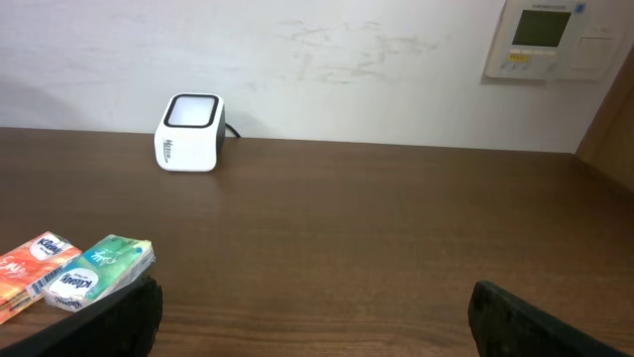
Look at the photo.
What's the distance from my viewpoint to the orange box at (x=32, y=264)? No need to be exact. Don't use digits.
twenty-eight centimetres
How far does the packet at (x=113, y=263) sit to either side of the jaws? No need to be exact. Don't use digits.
eighteen centimetres left
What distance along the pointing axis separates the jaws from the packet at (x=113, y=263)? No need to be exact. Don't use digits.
sixteen centimetres
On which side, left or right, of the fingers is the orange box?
left
